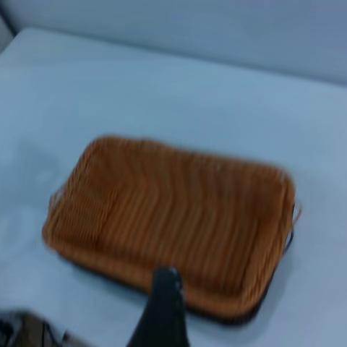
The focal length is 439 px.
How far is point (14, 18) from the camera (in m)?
1.09
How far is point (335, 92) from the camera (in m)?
0.73
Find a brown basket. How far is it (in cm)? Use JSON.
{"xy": [175, 210], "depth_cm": 68.1}
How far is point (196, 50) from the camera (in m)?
0.86
